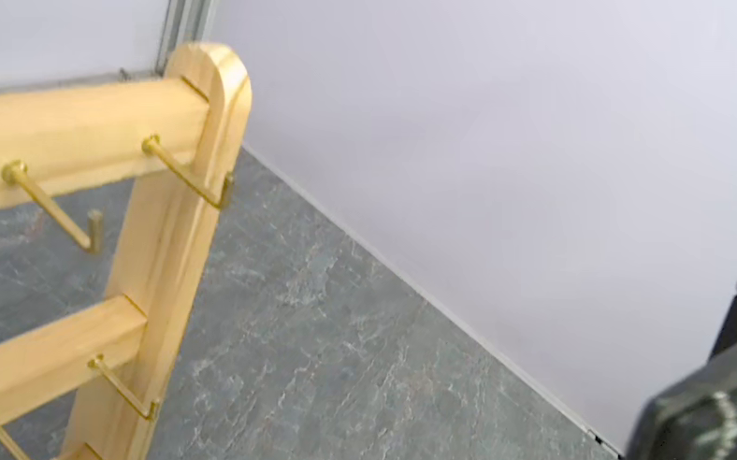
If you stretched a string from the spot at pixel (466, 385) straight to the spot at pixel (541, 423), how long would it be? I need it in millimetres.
85 millimetres

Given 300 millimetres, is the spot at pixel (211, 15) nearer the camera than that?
no

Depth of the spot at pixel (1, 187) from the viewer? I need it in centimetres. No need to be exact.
17 centimetres

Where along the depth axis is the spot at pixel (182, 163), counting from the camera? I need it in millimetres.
219 millimetres

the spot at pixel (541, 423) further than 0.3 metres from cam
yes

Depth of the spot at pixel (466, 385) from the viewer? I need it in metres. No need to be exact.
0.59 metres

